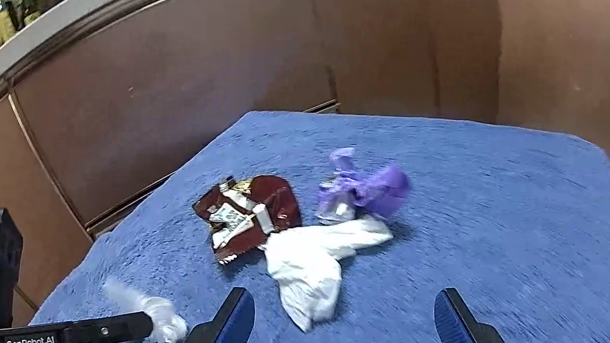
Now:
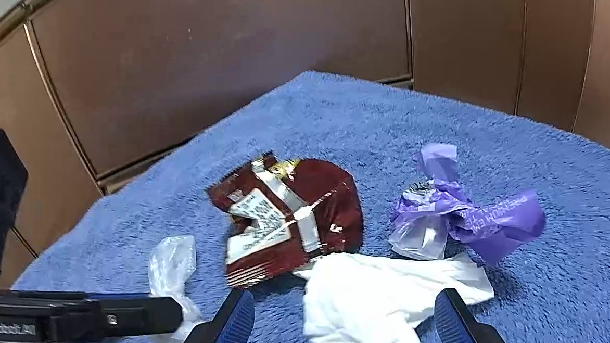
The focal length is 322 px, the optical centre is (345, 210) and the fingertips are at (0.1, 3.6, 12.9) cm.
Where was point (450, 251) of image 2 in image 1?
[359, 214]
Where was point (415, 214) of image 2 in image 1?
[330, 195]
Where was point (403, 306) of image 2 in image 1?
[326, 247]
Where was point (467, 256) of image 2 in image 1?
[371, 216]
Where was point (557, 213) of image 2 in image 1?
[441, 179]
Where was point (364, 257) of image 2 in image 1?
[302, 228]
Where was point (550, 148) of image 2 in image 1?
[441, 136]
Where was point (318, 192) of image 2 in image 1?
[267, 195]
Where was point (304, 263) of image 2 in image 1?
[264, 240]
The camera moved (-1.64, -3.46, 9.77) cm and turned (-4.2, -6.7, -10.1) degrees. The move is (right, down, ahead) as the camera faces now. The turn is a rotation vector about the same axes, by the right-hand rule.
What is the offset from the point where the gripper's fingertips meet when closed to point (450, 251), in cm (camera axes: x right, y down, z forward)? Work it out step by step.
Match in image 1: (359, 214)
Lens distortion: small
With the camera's turn undone = (359, 214) rotated by (4.2, 6.7, 10.1) degrees = (398, 196)
Parallax in y = 196 - 251 = -55 px
Pixels from centre = 196 - 210 = -14 px
Depth = (focal length * move down - pixels from centre * move ahead) / parallax = (322 * (-3.46) - (-14) * 9.77) / (-55) = (-1114.12 - (-136.78)) / (-55) = -977.34 / (-55) = 17.8 cm
Right of the camera ≈ 6.1 cm
Down from the camera ≈ 2.3 cm
Offset = (right, down, depth) - fingertips = (6.1, 2.3, 17.8) - (0.1, 3.6, 12.9) = (6.0, -1.3, 4.9) cm
Would the fingertips close on that exact spot? no
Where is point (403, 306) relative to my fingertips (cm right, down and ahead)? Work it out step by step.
Match in image 1: (326, 247)
Lens distortion: small
With the camera's turn undone = (326, 247) rotated by (4.2, 6.7, 10.1) degrees = (359, 223)
Parallax in y = 223 - 306 = -83 px
Pixels from centre = 223 - 210 = 13 px
Depth = (focal length * move down - pixels from centre * move ahead) / parallax = (322 * (-3.46) - 13 * 9.77) / (-83) = (-1114.12 - 127.01) / (-83) = -1241.13 / (-83) = 15.0 cm
Right of the camera ≈ 2.8 cm
Down from the camera ≈ 4.7 cm
Offset = (right, down, depth) - fingertips = (2.8, 4.7, 15.0) - (0.1, 3.6, 12.9) = (2.7, 1.1, 2.1) cm
Would the fingertips close on that exact spot? no
